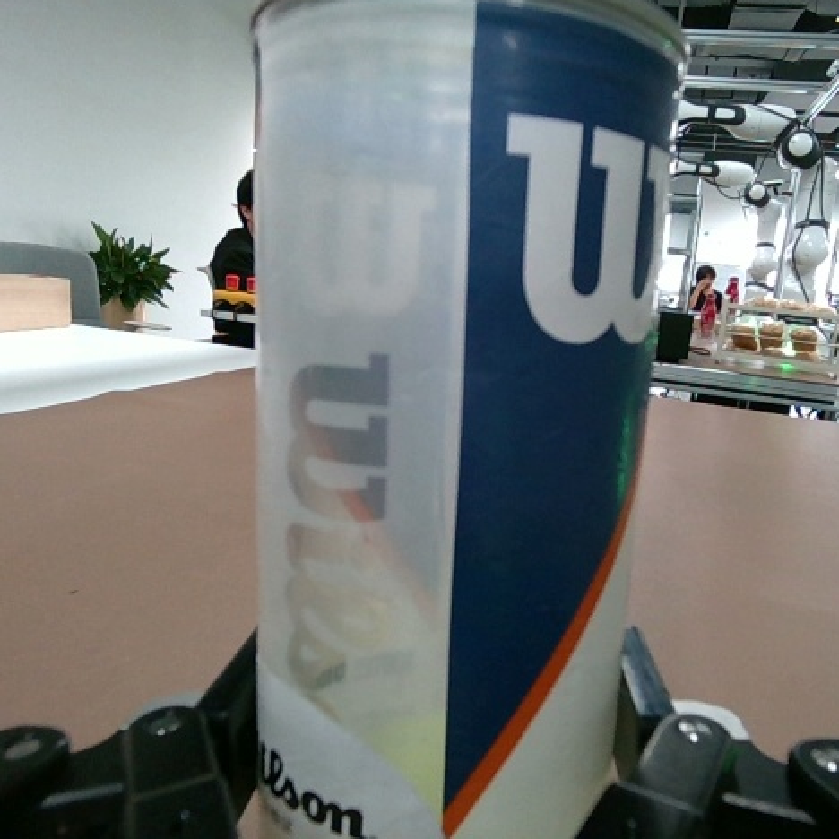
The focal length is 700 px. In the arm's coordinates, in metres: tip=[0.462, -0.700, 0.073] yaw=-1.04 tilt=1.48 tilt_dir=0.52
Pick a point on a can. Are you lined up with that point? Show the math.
Can: at (465, 131)
Where the gripper would land if it went straight down: below the picture
Offset right in the picture ≈ -0.003 m
Offset up in the picture ≈ -0.065 m (measured in the arm's xy plane; from this camera angle, the point appears above the landing spot)
Picture right, in the arm's axes = (cos(yaw), sin(yaw)) = (cos(-1.04), sin(-1.04)) = (0.506, -0.862)
Picture up, in the arm's axes = (-sin(yaw), cos(yaw)) = (0.862, 0.506)
Move = offset right * picture right + offset up * picture up = -0.003 * (0.506, -0.862) + (-0.065) * (0.862, 0.506) = (-0.058, -0.030) m
New position = tip + move = (0.462, -0.700) + (-0.058, -0.030) = (0.404, -0.730) m
Distance to move = sqrt((-0.058)^2 + (-0.030)^2) = 0.065 m
Lined up (within 0.02 m)? 0.065 >= 0.02, so no
